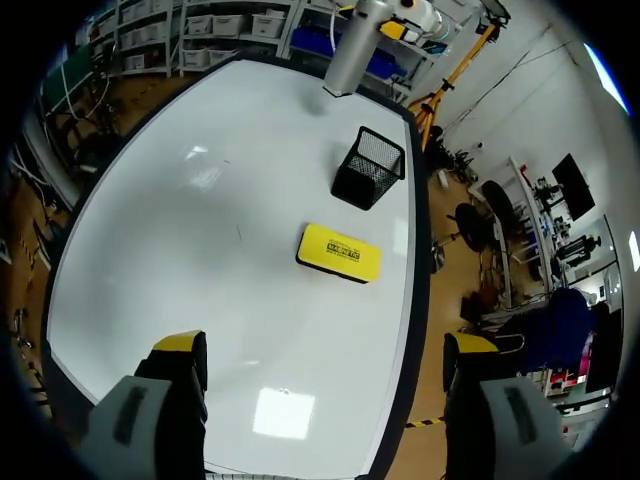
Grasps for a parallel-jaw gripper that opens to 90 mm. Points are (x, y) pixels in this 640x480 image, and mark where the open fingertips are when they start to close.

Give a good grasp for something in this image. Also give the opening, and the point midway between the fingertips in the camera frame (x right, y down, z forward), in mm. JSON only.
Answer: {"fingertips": [[311, 279], [323, 224]], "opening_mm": 83, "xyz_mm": [-10, 7, 283]}

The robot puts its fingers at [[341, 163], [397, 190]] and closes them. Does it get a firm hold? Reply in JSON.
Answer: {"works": true}

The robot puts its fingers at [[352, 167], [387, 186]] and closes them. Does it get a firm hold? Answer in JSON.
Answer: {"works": false, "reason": "too_narrow"}

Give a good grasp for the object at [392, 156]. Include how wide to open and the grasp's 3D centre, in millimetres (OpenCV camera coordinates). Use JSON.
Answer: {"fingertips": [[343, 156], [397, 184]], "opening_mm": 90, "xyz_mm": [66, -107, 283]}

